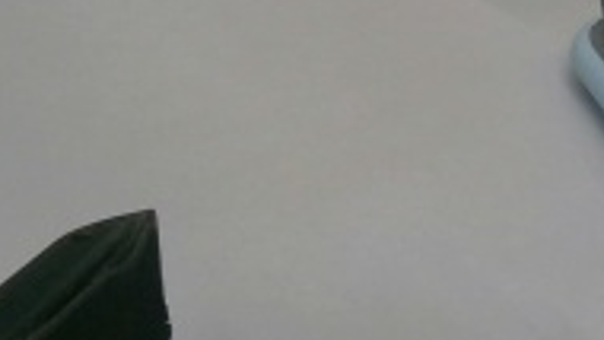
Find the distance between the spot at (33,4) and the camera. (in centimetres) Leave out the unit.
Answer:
31
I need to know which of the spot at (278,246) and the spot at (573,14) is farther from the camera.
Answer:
spot at (573,14)
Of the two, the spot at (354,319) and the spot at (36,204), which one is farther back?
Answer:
spot at (36,204)
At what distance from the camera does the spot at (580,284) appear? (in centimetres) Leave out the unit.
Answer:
18
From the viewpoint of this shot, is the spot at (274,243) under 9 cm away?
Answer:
no
